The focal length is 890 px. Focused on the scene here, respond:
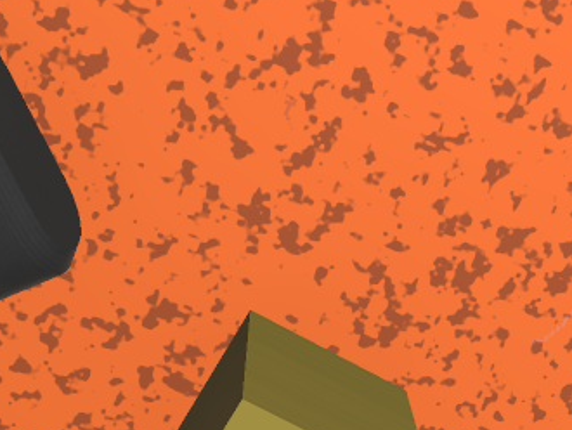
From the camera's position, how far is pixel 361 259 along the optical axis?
0.148m

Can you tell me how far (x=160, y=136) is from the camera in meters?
0.142

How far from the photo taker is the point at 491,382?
0.155 meters

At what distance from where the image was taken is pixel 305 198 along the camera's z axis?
0.477 ft

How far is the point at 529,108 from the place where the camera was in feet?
0.463

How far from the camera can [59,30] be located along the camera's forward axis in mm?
138

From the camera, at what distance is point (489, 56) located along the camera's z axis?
0.139m

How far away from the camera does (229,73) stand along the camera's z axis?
13.9cm

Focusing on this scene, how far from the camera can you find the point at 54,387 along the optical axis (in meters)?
0.155
